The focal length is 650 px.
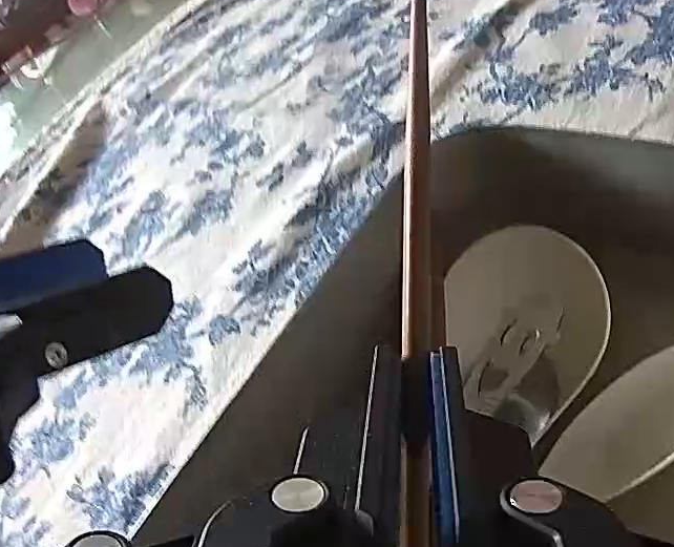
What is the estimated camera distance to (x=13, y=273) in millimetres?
171

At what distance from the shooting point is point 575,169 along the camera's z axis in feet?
0.617

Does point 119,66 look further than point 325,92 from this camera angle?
Yes

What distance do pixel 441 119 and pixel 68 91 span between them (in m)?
0.441

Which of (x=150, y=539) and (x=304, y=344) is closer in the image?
(x=150, y=539)

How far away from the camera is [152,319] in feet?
0.523

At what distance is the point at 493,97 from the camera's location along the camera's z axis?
11.80 inches

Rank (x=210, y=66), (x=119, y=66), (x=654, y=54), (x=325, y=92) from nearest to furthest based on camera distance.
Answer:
(x=654, y=54), (x=325, y=92), (x=210, y=66), (x=119, y=66)

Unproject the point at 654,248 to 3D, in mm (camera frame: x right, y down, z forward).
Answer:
(99, -7, 185)

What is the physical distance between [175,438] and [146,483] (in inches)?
0.86

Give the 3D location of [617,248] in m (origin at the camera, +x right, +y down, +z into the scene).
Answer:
(0.090, -0.007, 0.195)

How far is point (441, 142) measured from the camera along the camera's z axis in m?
0.203

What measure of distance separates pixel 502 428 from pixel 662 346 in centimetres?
10.6

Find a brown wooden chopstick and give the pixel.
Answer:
(415, 173)

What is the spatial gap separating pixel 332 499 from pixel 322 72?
33.9 cm

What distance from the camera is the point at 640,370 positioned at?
161 millimetres

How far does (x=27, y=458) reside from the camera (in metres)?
0.269

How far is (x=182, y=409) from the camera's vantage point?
9.87 inches
